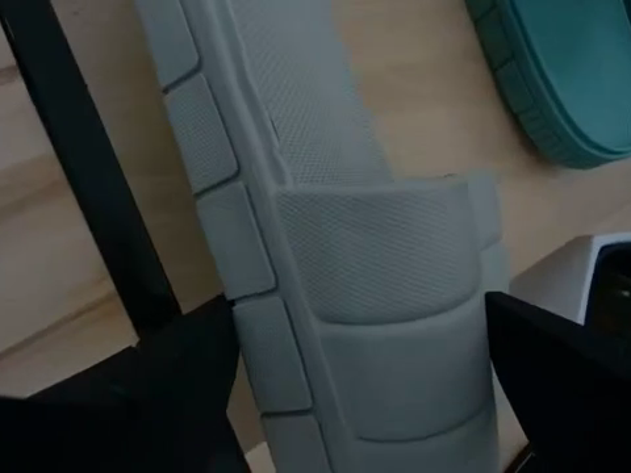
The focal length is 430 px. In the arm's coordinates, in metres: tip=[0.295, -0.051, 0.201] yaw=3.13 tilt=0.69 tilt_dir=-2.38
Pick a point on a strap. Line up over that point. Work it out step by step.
Strap: pixel (459, 327)
Spot straight below the gripper: (363, 314)
Gap right in the image ≈ 0.005 m
Gap up in the image ≈ -0.002 m
Image right, in the arm's axes = (cos(yaw), sin(yaw)) = (cos(3.13), sin(3.13)) = (-1.000, 0.012)
Image up, in the arm's axes = (-sin(yaw), cos(yaw)) = (-0.012, -1.000)
Move = gap right × image right + gap up × image up = 0.005 × (-1.000, 0.012) + (-0.002) × (-0.012, -1.000) = (-0.005, 0.002) m
Goal = tip + move = (0.295, -0.051) + (-0.005, 0.002) = (0.290, -0.049) m
Distance to move = √((-0.005)² + 0.002²) = 0.005 m
Lined up to begin with (within 0.02 m)? 0.005 < 0.02, so yes
